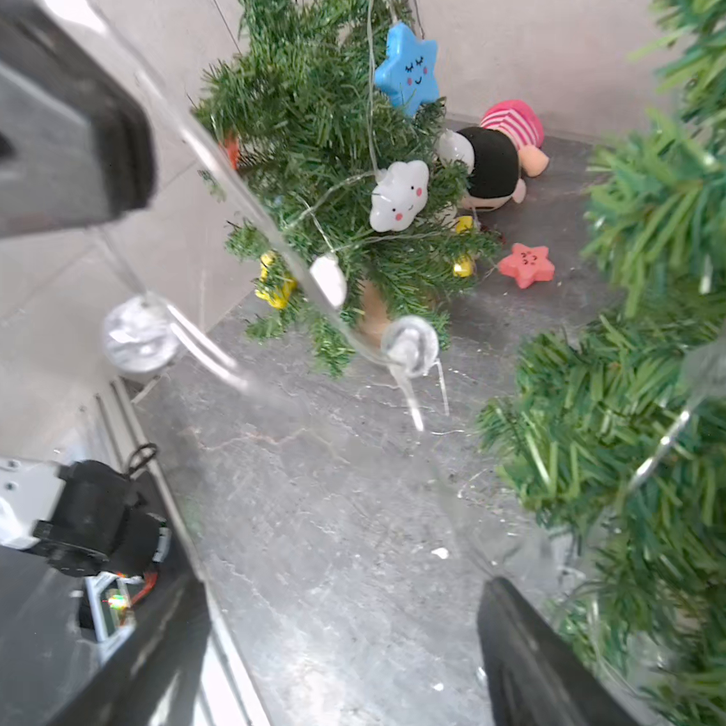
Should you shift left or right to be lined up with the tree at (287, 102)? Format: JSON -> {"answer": "left"}
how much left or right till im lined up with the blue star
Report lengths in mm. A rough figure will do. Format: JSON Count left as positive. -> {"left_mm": -40}
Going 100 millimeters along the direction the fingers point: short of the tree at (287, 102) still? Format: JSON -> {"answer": true}
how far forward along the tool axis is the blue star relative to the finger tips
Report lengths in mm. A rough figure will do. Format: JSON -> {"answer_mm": 309}
